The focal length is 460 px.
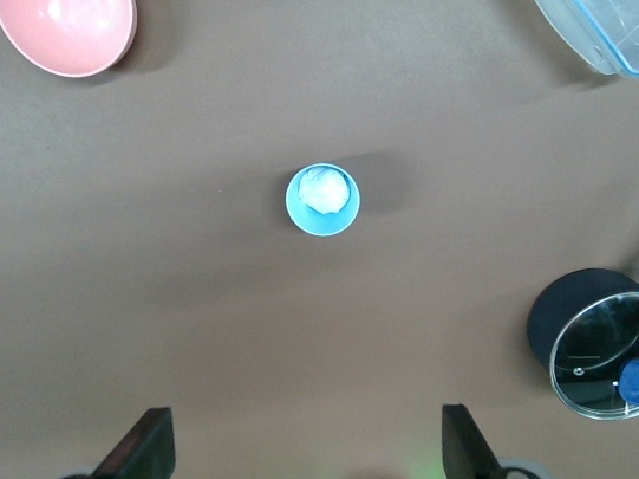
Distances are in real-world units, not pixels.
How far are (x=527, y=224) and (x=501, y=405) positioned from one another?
0.268 meters

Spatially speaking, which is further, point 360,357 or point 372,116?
point 360,357

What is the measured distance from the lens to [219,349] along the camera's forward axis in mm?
626

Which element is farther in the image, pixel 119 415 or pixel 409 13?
pixel 119 415

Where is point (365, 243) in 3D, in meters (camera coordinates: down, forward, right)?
(0.005, 0.574, 0.058)

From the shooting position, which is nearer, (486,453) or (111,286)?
(486,453)

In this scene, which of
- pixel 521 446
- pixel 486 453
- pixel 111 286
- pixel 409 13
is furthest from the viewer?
pixel 521 446

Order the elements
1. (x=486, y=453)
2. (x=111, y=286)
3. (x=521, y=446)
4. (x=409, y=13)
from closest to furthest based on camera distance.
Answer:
(x=486, y=453), (x=409, y=13), (x=111, y=286), (x=521, y=446)

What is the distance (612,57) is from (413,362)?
0.425m

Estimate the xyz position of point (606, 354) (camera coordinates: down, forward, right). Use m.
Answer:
(0.150, 0.576, 0.376)

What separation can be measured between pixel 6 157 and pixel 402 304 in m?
0.517

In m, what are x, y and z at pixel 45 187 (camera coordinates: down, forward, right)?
(-0.063, 0.568, -0.333)

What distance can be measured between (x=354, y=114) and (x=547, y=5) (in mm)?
225

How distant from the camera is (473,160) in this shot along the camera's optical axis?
0.538 m

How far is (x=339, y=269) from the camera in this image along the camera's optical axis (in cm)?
58.6

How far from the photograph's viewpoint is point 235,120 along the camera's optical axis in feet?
1.758

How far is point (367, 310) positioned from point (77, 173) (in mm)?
398

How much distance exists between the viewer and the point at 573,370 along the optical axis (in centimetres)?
56.3

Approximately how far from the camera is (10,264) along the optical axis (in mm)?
600

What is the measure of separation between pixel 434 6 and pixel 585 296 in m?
0.370

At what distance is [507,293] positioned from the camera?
587mm

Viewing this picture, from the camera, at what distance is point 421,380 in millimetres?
629

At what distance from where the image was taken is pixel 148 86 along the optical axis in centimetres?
52.8
